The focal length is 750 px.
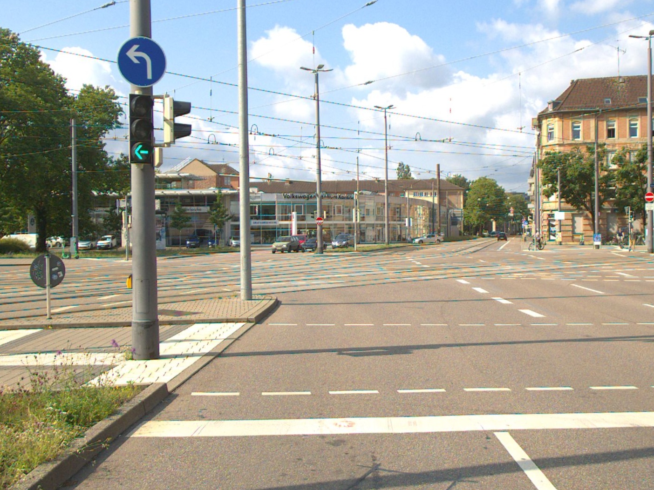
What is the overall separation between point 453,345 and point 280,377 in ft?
11.1

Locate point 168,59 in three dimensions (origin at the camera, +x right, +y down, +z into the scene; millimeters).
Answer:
(-1979, -2212, 9441)

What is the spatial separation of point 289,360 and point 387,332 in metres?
3.34

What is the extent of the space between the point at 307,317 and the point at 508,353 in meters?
5.23

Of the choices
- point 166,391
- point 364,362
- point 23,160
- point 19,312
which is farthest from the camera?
point 23,160

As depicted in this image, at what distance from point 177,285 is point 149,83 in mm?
15187

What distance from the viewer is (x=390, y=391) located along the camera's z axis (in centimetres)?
765

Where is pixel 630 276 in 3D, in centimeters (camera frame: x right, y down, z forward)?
(1107, 109, 2727)

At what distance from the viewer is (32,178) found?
218ft

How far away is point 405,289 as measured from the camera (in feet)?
70.6

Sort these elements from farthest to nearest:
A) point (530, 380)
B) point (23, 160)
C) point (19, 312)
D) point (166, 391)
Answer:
point (23, 160), point (19, 312), point (530, 380), point (166, 391)

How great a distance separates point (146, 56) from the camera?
9.32m

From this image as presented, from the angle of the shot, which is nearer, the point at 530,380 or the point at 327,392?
the point at 327,392

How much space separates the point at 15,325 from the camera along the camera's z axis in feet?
42.6

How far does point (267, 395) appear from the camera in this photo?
7442 mm

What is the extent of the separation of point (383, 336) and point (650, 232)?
6705 cm

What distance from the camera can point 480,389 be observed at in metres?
7.72

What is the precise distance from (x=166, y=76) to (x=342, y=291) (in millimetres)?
12053

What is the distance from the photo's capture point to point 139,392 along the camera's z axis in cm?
680

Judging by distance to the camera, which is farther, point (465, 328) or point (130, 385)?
point (465, 328)

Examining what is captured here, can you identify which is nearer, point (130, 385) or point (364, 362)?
point (130, 385)

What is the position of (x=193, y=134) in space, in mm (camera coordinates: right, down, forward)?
(-1695, -1344, 9561)

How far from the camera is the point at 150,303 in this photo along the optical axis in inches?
701
